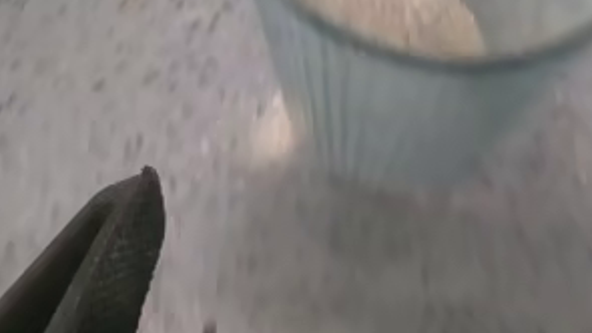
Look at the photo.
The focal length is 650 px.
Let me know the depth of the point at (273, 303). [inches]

around 8.1 in

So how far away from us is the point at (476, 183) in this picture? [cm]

around 21.6 cm

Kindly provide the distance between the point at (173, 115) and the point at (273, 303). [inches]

around 2.9 in

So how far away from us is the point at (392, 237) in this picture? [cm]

around 21.2 cm

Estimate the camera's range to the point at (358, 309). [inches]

around 8.1 in

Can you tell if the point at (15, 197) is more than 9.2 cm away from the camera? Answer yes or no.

yes

